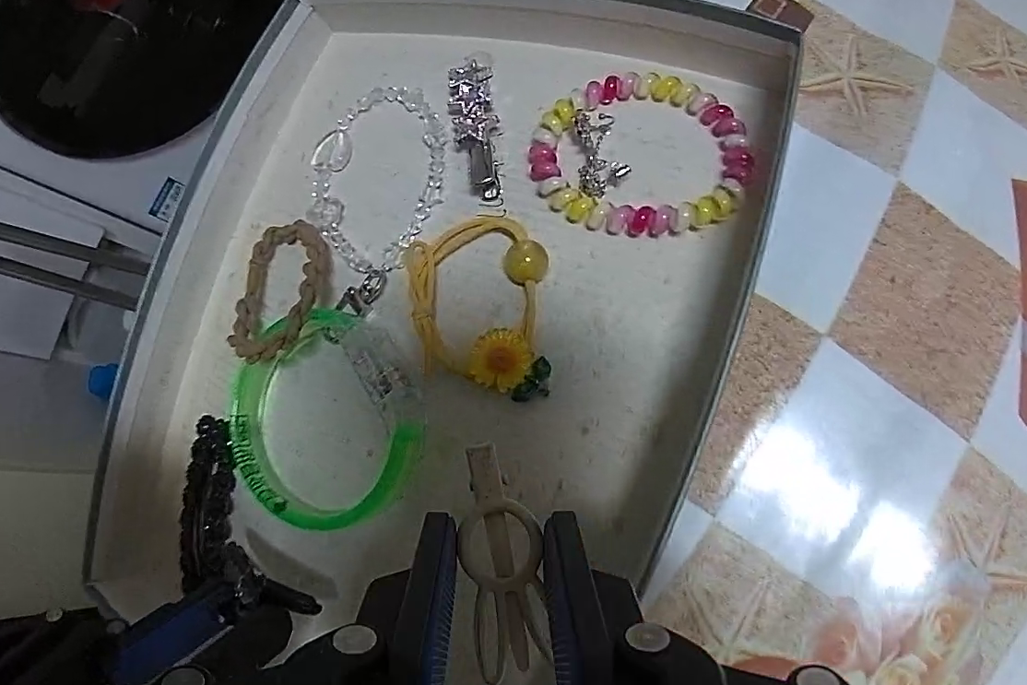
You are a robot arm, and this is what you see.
I'm wondering whether the sunflower @ column 502, row 357 is less wide than 4.2 centimeters. Write 1 for yes and 0 for no. Answer: 1
distance from camera to the sunflower @ column 502, row 357? Answer: About 17.3 centimeters.
